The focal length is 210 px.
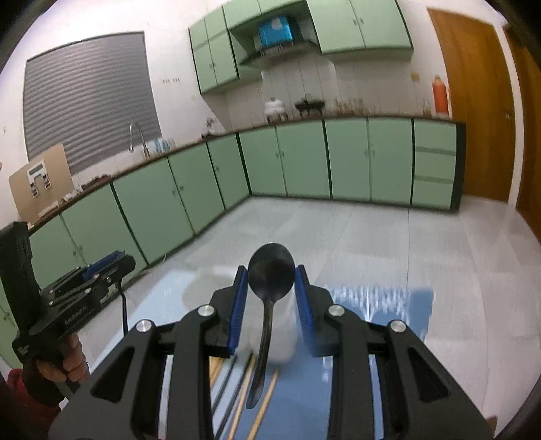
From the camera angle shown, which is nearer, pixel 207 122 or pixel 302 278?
pixel 302 278

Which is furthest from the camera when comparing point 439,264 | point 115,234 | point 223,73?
point 223,73

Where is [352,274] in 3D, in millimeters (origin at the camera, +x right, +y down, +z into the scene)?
(445, 290, 1044)

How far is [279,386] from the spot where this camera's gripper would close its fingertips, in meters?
0.218

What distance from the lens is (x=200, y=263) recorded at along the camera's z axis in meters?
1.405

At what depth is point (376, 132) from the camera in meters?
1.328

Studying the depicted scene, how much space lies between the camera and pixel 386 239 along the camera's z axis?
1.225 m

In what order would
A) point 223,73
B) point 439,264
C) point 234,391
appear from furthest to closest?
point 223,73
point 439,264
point 234,391

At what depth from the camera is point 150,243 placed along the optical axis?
54.66 inches

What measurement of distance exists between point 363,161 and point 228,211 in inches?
54.99

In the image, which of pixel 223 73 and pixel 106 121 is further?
pixel 223 73

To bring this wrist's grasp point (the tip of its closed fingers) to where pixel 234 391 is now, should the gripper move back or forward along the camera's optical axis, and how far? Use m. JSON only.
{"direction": "forward", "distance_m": 0.092}

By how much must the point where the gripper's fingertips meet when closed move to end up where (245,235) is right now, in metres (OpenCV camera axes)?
(-0.201, 0.072, 1.514)

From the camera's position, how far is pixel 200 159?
168.9 cm

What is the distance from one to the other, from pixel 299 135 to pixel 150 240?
1498 millimetres

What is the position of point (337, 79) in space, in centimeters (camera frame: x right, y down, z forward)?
(67.1, -143.6, 166.9)

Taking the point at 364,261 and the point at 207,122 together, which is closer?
the point at 364,261

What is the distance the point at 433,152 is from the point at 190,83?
8.523 feet

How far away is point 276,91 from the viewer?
2.071 m

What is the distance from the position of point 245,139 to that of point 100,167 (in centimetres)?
148.2

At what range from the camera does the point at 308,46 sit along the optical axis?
1.353 meters

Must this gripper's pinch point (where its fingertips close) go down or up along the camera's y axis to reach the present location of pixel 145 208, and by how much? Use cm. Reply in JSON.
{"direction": "up", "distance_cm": 13.0}

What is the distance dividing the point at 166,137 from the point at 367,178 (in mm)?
2018

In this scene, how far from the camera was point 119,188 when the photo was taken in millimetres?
1133

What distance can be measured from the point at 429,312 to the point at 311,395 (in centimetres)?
26.9

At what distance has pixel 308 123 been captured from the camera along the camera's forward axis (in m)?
1.587

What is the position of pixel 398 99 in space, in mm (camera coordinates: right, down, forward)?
(1222, -1163, 1451)
